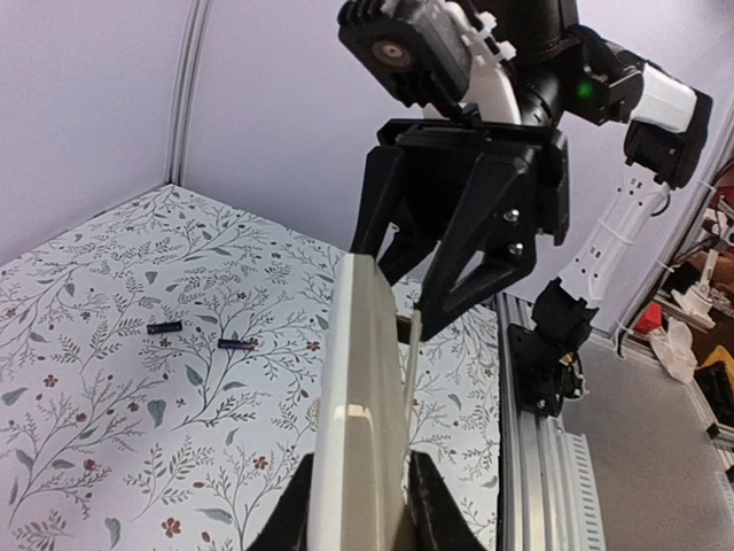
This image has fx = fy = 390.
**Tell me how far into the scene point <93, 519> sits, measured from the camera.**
22 cm, roughly.

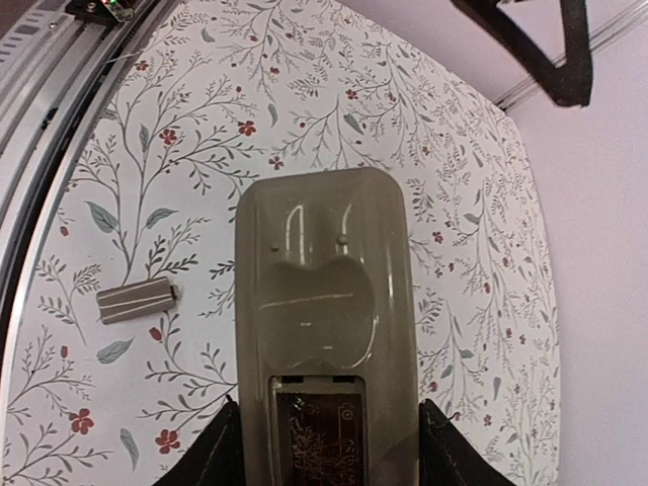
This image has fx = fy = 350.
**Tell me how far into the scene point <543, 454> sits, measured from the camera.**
39 cm, roughly.

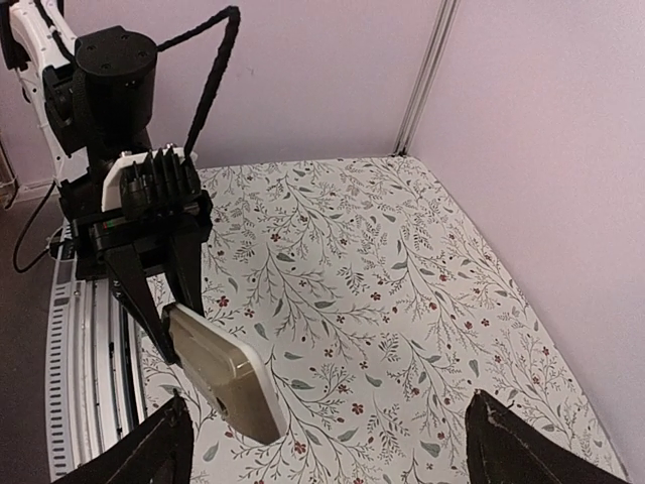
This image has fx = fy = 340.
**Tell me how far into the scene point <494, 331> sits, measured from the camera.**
56 cm, roughly.

